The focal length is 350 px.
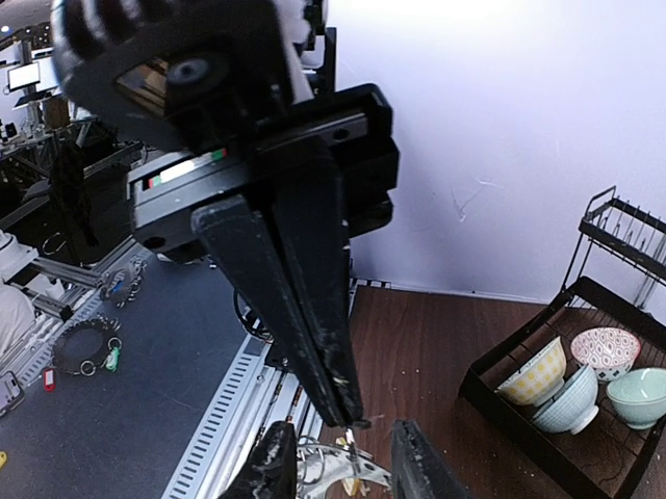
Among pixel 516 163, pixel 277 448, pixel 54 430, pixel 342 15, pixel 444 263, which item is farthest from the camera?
pixel 444 263

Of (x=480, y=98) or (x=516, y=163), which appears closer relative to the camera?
(x=480, y=98)

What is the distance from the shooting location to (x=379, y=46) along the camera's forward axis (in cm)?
53.1

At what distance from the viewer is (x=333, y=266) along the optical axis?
101mm

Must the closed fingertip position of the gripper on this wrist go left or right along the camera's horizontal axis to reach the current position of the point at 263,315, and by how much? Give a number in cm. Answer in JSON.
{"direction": "left", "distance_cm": 2.3}

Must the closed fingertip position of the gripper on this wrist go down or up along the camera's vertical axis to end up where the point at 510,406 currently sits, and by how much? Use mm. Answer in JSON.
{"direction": "down", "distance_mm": 139}

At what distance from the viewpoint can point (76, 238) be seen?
1.98 metres

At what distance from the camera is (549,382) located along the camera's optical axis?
36.6 centimetres

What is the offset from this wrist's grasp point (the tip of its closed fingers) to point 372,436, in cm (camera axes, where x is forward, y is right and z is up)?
(31.9, 4.3, -19.1)

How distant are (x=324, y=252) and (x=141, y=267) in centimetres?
74.8

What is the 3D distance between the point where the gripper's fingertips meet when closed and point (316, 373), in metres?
0.02

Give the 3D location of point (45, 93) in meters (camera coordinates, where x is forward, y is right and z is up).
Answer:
(2.152, -2.562, 1.345)

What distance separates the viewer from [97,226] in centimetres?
233.8

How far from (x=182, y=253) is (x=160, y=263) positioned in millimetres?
677

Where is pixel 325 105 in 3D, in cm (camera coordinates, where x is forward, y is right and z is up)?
(11.3, -0.4, 4.8)

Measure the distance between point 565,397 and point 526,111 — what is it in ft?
1.53

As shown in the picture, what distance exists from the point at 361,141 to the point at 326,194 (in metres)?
0.04

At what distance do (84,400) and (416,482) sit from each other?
56.1 centimetres

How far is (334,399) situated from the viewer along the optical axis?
0.10 meters

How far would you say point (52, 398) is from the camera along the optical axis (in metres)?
0.40

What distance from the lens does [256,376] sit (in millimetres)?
488

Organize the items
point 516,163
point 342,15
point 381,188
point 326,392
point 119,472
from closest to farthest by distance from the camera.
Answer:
point 326,392 < point 381,188 < point 119,472 < point 342,15 < point 516,163

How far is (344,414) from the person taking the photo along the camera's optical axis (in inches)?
4.06

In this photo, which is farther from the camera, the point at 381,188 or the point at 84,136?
the point at 84,136

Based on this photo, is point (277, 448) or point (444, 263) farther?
point (444, 263)

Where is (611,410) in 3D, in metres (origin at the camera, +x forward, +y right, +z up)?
(0.384, 0.415, -0.249)

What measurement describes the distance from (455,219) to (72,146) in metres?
2.05
